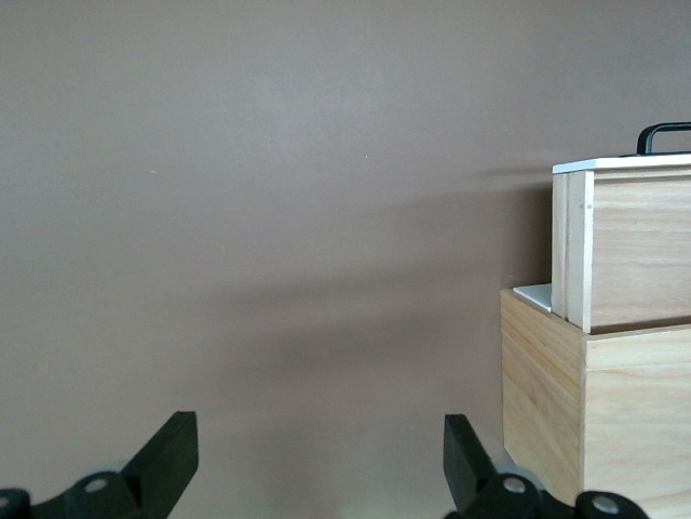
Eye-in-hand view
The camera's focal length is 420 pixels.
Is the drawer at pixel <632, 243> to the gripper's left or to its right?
right
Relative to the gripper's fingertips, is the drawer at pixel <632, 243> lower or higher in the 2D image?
higher
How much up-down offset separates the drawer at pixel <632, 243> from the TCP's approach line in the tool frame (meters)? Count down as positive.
-0.059
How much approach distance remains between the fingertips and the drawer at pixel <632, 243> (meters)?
0.288
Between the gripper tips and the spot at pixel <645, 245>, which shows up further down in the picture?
the gripper tips
